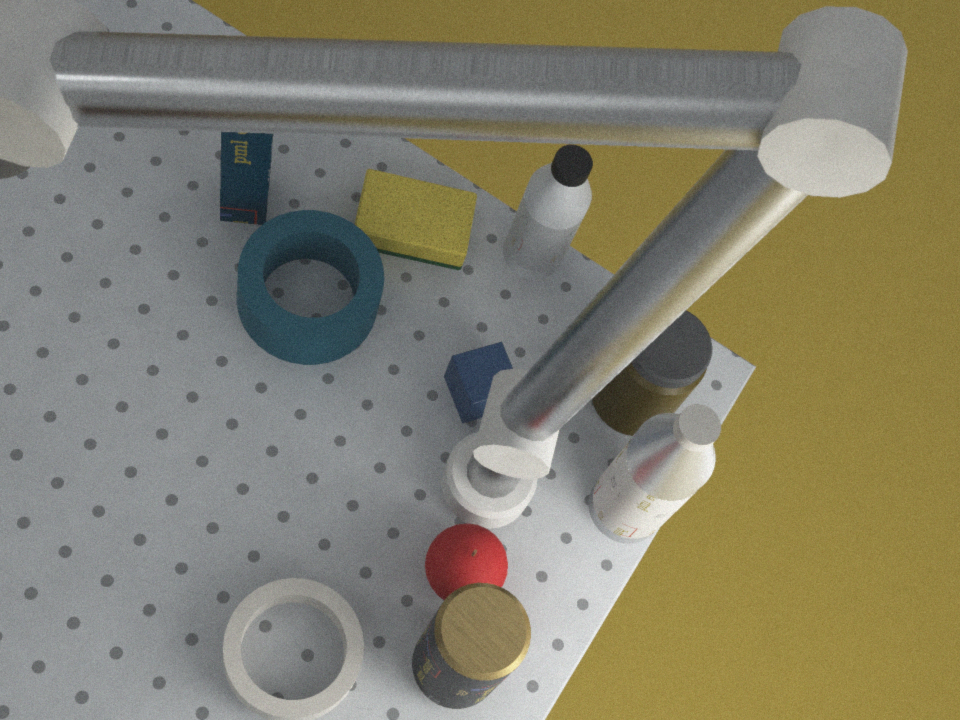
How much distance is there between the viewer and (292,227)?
1105mm

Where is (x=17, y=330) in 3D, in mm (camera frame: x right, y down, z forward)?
(-361, -23, 1081)

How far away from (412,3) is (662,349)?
3.928ft

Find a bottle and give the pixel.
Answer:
(655, 474)

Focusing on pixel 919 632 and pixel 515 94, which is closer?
pixel 515 94

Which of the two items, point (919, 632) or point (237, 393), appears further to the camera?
point (919, 632)

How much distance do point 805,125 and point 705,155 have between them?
1542 millimetres

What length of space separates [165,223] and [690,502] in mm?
939

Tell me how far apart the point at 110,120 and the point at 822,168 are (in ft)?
1.01

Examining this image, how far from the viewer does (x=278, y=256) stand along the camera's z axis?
1123 mm

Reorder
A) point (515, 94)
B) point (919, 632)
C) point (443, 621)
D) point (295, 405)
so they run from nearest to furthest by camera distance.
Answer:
point (515, 94)
point (443, 621)
point (295, 405)
point (919, 632)

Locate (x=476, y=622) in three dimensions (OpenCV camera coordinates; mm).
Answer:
(-2, 176, 928)

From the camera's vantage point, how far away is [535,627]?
3.477 feet

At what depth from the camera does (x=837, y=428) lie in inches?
75.99

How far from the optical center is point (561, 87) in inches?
22.73

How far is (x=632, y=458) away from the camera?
99.2cm

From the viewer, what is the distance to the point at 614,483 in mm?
1037

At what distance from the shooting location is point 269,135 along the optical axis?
1.03 metres
